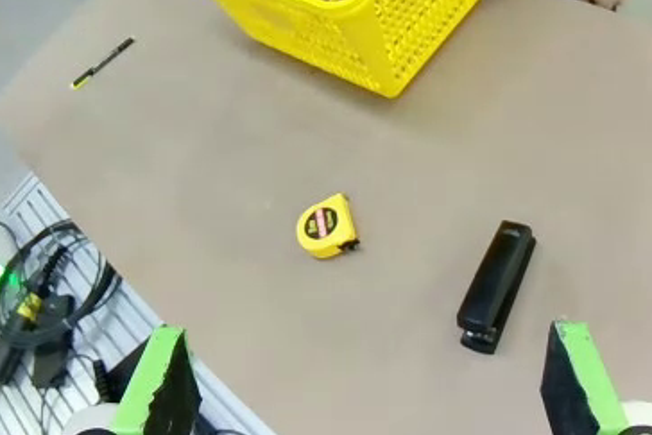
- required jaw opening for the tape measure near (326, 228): 2.4 inches
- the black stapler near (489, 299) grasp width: 1.6 inches
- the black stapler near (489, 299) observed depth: 21.3 inches
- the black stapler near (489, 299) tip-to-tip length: 4.6 inches
